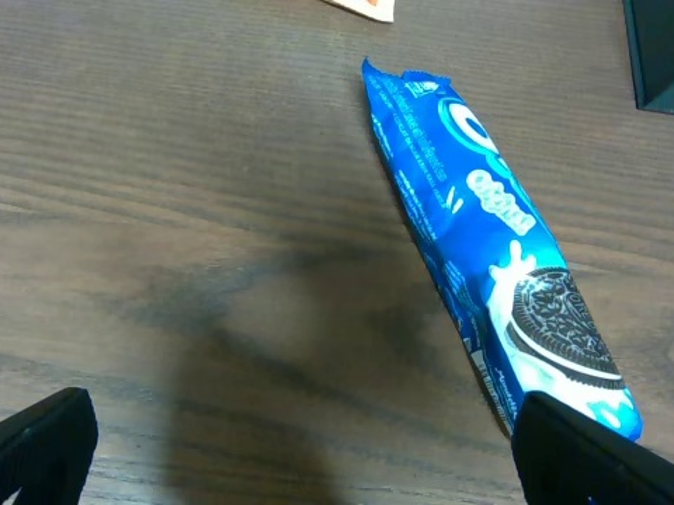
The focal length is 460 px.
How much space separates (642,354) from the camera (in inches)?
8.17

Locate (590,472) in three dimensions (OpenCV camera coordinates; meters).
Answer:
(0.039, 0.034, 0.073)

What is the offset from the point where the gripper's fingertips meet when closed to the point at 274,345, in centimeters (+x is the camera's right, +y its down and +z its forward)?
(-1.8, 0.5, 9.6)

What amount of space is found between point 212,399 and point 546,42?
0.865 ft

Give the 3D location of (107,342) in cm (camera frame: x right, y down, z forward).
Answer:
(-9.6, 3.8, 18.2)

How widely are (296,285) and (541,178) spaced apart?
13.5 centimetres

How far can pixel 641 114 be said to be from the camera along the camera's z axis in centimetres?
25.8

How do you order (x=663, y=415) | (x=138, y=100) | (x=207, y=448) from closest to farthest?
1. (x=207, y=448)
2. (x=663, y=415)
3. (x=138, y=100)

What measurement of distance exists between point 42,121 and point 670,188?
318 millimetres

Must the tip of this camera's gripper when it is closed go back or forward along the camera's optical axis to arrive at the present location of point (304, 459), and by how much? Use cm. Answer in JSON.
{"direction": "forward", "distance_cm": 8.1}

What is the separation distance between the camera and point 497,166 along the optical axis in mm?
186

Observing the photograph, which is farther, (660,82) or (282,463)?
(660,82)

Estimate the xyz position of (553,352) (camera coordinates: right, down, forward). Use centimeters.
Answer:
(7.3, 3.4, 16.0)

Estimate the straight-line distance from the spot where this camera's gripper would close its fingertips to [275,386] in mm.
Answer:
94

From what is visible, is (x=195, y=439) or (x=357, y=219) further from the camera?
(x=357, y=219)

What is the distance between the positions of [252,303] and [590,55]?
238 mm

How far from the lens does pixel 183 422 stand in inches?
6.90

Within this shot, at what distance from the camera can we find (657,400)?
201 millimetres

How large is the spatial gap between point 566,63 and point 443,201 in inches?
5.73

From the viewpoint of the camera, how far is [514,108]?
0.25 meters

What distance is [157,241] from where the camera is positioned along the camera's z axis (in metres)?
0.20

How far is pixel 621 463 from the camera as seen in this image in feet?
0.22

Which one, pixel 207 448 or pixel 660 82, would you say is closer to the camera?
pixel 207 448

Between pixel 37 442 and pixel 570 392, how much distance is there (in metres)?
0.15

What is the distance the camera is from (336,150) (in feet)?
0.75

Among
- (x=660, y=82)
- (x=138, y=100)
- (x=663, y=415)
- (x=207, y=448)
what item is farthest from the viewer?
(x=660, y=82)

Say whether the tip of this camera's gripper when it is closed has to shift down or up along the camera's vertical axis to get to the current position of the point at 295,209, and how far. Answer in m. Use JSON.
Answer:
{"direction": "up", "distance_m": 0.054}
